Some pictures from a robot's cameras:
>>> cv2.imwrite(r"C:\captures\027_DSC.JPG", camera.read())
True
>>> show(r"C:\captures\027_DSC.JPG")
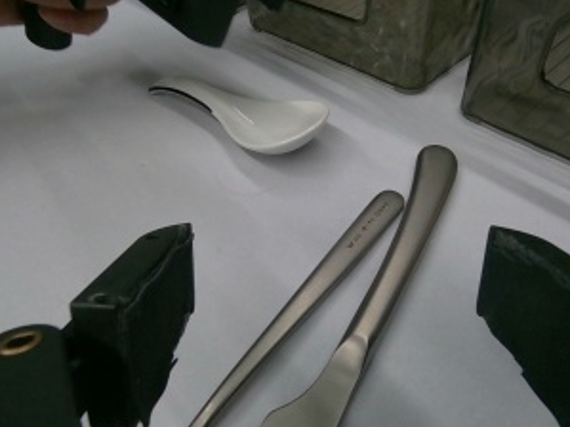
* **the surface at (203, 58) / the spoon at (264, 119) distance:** 98 mm
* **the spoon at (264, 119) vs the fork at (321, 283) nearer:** The fork
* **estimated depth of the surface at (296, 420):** 129 mm
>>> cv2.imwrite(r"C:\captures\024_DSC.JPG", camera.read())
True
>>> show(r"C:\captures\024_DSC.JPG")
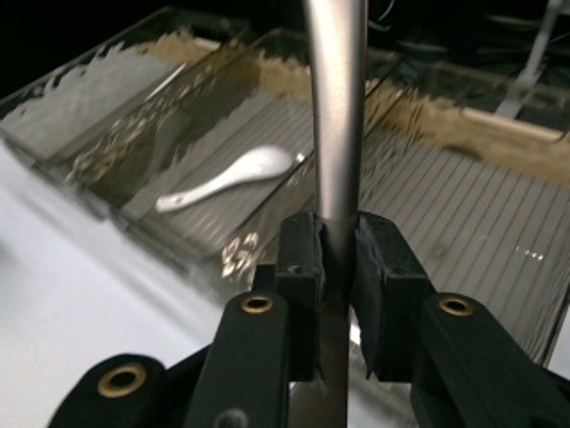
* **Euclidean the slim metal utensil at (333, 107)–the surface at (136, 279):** 296 mm
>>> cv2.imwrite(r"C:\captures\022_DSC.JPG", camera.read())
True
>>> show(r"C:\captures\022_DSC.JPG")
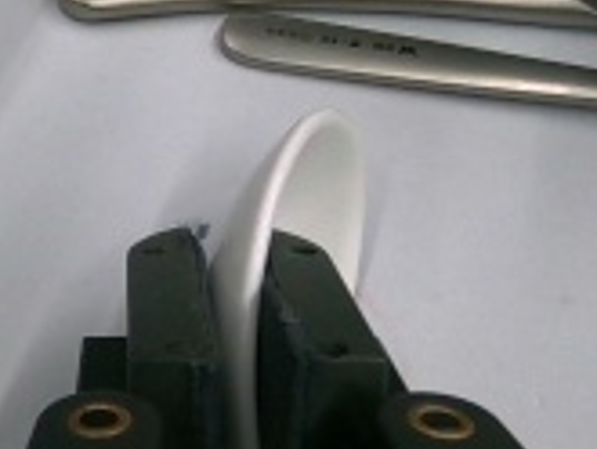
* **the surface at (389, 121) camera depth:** 157 mm
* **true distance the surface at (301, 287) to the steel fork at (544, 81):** 95 mm
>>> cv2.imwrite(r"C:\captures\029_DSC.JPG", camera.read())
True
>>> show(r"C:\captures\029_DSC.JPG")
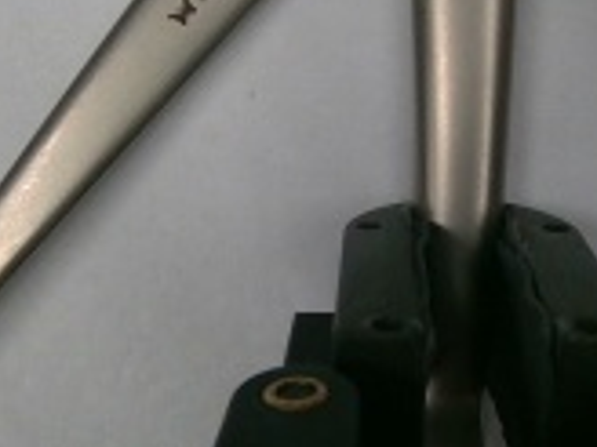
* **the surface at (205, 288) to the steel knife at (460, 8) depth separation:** 26 mm
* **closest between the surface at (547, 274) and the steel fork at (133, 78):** The surface at (547, 274)
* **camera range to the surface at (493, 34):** 83 mm
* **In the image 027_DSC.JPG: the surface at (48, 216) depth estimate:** 208 mm
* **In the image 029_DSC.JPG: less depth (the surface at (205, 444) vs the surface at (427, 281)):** The surface at (427, 281)
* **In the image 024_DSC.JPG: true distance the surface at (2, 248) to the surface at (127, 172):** 145 mm
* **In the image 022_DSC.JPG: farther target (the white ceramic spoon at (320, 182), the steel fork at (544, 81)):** The steel fork
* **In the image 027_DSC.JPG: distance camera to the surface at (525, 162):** 183 mm
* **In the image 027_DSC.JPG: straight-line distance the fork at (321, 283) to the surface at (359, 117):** 104 mm
